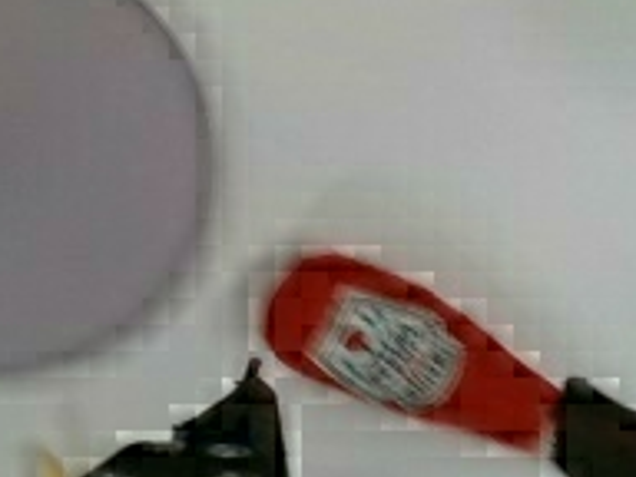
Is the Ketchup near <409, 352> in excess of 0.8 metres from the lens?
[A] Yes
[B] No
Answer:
[B]
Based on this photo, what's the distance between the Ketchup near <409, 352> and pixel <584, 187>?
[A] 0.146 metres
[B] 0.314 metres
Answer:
[A]
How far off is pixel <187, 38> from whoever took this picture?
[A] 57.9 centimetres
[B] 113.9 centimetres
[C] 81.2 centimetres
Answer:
[A]
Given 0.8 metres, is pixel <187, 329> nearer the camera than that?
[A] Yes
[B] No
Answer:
[A]
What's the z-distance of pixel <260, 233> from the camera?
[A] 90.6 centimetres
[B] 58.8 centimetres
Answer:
[B]
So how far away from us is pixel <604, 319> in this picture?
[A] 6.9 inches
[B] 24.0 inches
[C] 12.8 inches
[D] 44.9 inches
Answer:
[B]
